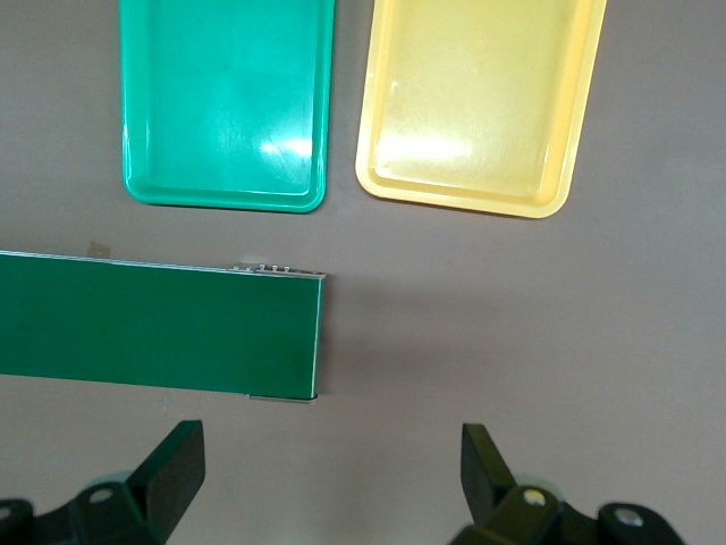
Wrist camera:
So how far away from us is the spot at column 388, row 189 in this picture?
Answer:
It's roughly 54.6 centimeters from the lens.
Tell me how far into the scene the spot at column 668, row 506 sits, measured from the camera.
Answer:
Close to 62.6 centimeters.
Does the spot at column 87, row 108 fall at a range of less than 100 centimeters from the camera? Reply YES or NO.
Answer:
YES
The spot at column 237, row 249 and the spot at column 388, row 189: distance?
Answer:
Looks like 21.2 centimeters.
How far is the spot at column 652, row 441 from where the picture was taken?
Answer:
Roughly 61.1 centimeters from the viewpoint.
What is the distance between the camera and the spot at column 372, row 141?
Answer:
The camera is 54.8 centimeters from the spot at column 372, row 141.
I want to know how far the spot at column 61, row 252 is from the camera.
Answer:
The camera is 57.9 centimeters from the spot at column 61, row 252.
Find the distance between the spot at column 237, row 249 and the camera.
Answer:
57.6 centimeters or so.
